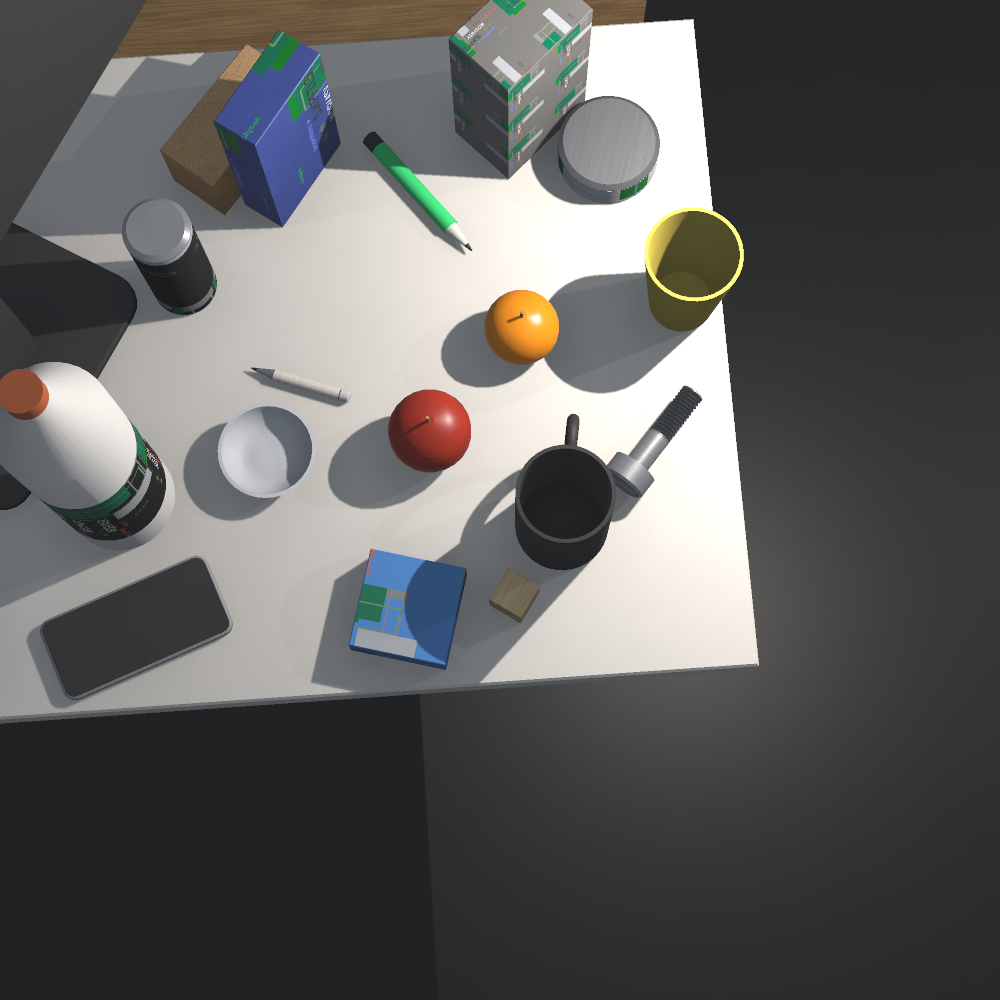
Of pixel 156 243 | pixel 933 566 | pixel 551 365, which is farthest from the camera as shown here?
pixel 933 566

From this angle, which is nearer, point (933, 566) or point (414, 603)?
point (414, 603)

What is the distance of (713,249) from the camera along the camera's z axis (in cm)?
145.3

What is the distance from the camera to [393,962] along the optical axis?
7.330 ft

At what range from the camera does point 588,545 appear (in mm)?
1384

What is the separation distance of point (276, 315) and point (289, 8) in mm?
611

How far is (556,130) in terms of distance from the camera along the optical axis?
1538 millimetres

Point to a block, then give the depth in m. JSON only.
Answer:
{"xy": [514, 595], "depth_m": 1.426}

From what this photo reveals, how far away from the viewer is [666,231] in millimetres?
1429

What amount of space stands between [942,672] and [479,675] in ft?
3.43

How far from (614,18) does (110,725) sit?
3.512 feet

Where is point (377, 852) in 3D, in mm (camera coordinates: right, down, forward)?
(-153, 441, 2264)

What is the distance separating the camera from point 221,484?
147.7cm

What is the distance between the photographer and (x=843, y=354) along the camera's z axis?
2402 mm

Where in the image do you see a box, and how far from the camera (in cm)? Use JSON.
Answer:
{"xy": [408, 609], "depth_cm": 142.4}

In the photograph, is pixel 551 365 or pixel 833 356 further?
pixel 833 356

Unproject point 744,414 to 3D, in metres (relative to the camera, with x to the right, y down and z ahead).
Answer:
(0.322, -0.113, 2.385)

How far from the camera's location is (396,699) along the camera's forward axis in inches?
90.78

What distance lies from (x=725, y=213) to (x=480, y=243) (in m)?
0.99
